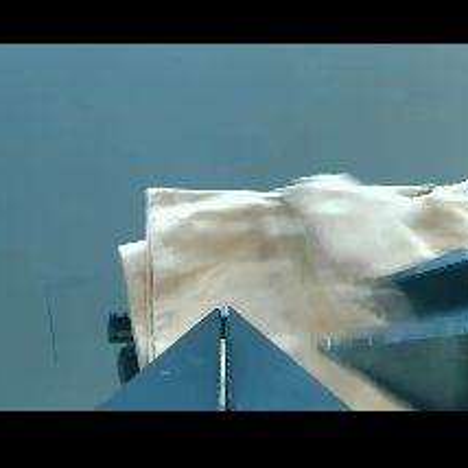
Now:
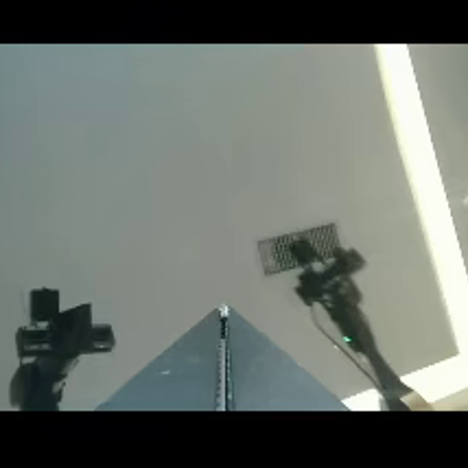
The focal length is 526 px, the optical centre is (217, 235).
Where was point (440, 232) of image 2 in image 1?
out of view
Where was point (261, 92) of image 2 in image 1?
[399, 90]
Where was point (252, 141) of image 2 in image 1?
[386, 140]
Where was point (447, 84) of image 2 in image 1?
out of view
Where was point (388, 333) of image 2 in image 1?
out of view
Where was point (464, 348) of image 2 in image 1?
out of view
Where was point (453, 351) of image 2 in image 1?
out of view
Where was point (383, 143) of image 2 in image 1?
out of view
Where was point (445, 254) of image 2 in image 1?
out of view
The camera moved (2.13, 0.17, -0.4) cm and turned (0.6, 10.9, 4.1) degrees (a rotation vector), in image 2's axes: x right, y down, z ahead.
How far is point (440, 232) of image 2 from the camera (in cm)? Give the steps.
In image 1: out of view, so can't triangulate
Depth by eye: about 56.4 cm
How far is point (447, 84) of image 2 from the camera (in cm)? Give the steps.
In image 1: out of view, so can't triangulate
Depth by eye: about 58.6 cm
